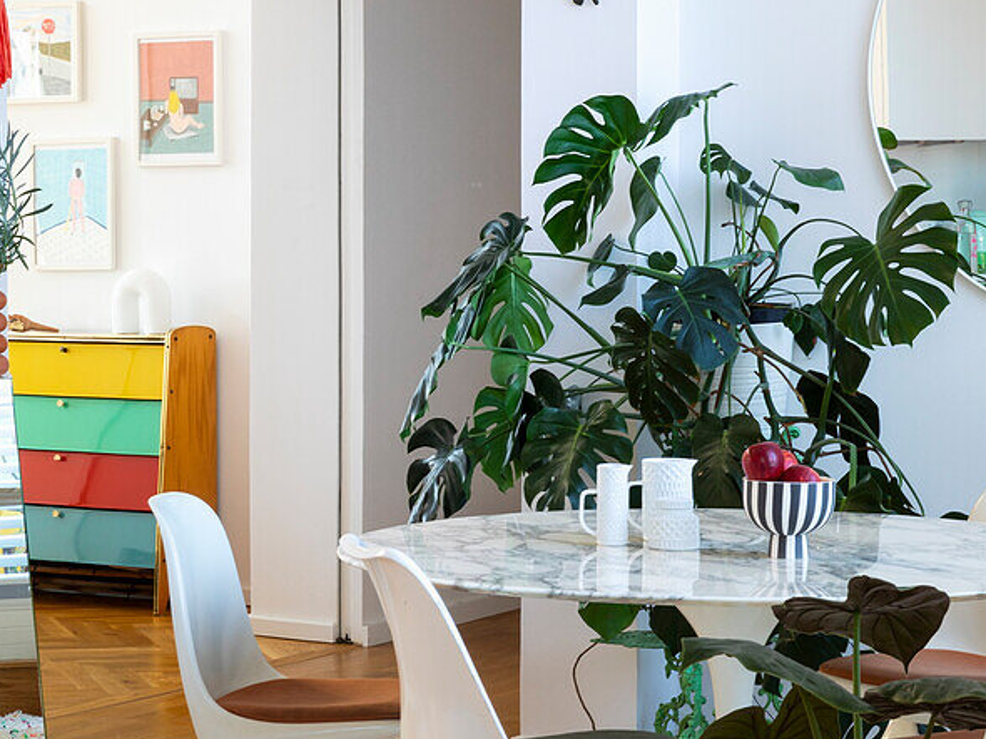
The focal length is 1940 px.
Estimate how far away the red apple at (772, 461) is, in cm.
322.7
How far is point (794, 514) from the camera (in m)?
3.18
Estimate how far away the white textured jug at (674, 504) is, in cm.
329.1
